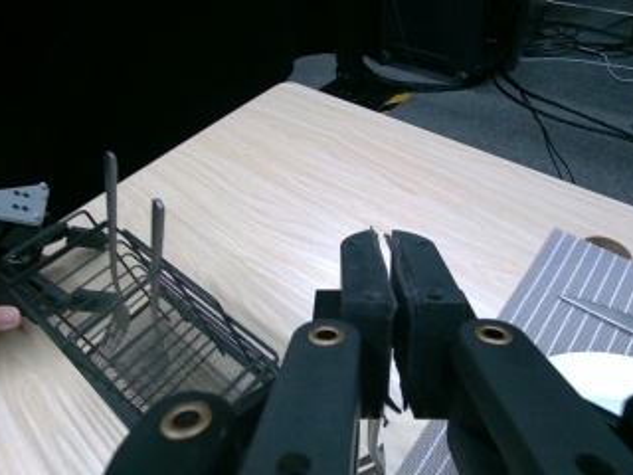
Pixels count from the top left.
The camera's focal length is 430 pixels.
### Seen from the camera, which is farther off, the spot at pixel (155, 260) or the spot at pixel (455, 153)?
The spot at pixel (455, 153).

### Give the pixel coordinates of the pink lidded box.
This image doesn't seem to have a pink lidded box in it.

